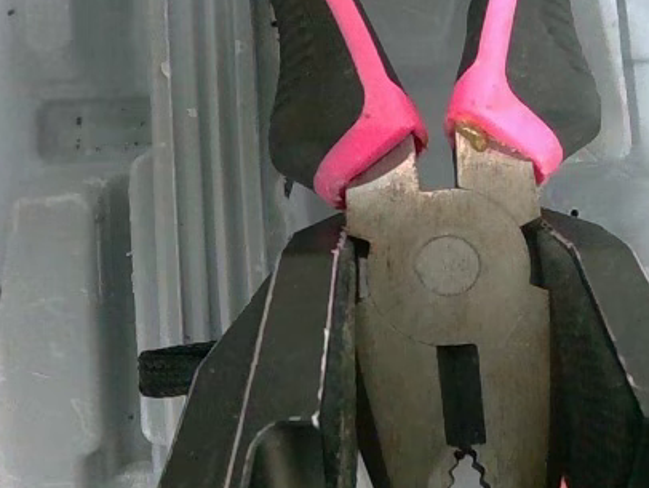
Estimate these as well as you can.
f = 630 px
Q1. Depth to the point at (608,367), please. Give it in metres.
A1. 0.061 m

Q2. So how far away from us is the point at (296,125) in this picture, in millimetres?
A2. 88 mm

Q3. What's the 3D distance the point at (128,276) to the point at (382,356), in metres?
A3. 0.066 m

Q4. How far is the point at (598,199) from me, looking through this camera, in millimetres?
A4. 122 mm

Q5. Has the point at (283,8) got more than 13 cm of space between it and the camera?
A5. No

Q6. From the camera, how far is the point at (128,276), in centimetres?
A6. 12.5 cm

